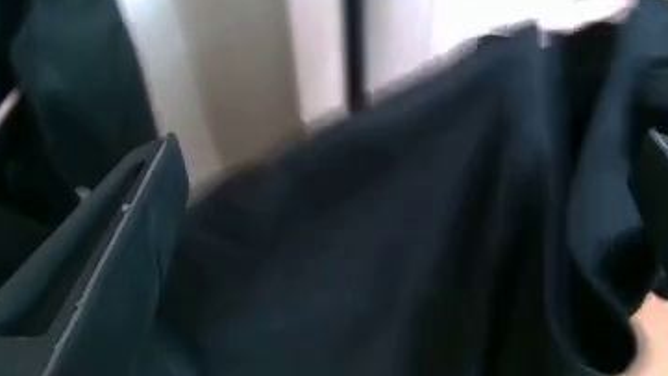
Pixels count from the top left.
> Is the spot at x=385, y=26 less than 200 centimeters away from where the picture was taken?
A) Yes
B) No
A) Yes
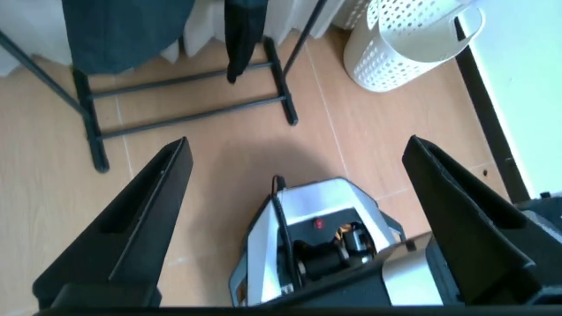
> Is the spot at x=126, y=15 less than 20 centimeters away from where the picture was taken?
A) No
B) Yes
A) No
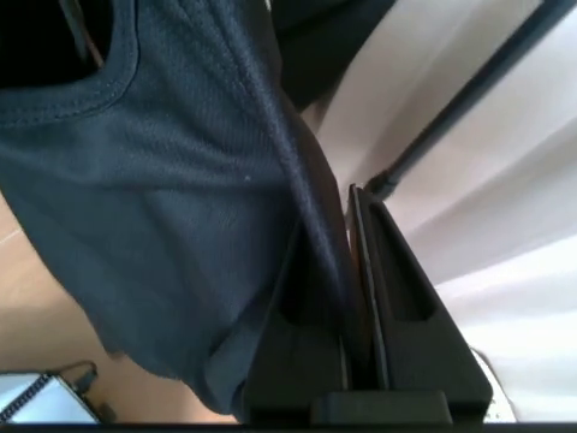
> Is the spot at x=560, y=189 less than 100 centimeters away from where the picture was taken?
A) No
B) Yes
B) Yes
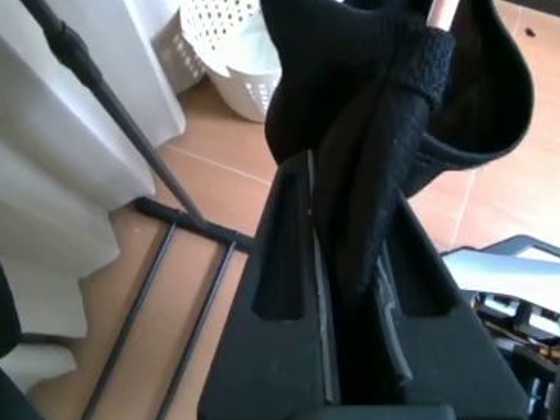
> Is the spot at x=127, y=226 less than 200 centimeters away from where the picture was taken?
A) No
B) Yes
B) Yes
